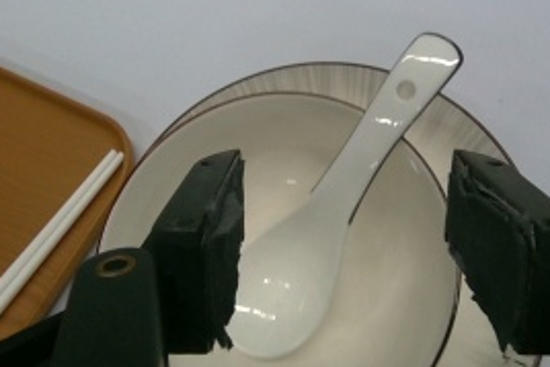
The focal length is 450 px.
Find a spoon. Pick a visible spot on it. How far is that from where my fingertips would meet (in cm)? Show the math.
Where the fingertips would meet: pixel (344, 185), depth ≈ 11.2 cm
Spoon: pixel (327, 222), depth ≈ 16.1 cm
Forward = object depth - fingertip depth = 16.1 - 11.2 = 4.9 cm
Right of the fingertips ≈ -0.2 cm
Down from the fingertips ≈ 1.6 cm
Straight-line distance = √(forward² + right² + down²) = √(4.9² + (-0.2)² + 1.6²) = 5.2 cm
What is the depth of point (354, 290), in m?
0.183
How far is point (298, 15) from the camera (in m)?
0.274
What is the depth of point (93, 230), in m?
0.225
